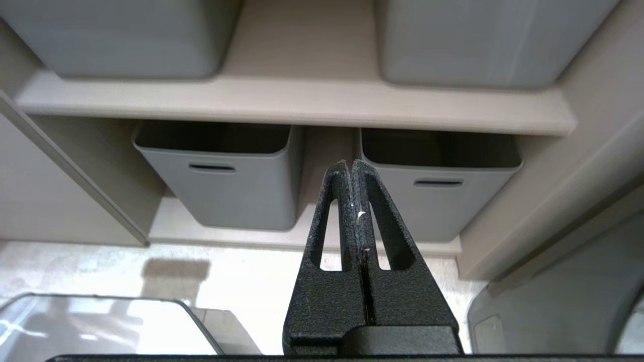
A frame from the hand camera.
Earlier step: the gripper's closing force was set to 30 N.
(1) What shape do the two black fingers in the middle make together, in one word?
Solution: Triangle
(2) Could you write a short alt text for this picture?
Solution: A black gripper points toward a pale shelf unit with grey bins on two levels.
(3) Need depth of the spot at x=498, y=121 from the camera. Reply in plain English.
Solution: I'd say 15.5 inches.
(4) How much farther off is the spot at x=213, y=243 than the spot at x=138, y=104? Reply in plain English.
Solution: Just about 13.3 inches.
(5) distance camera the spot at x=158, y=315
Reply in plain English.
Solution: Roughly 17.6 inches from the viewpoint.
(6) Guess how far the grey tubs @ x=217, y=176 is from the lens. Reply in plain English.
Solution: Approximately 21.5 inches.
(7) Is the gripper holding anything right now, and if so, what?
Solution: No, its fingers are together with nothing visible between them.
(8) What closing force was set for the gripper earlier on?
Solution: 30 N
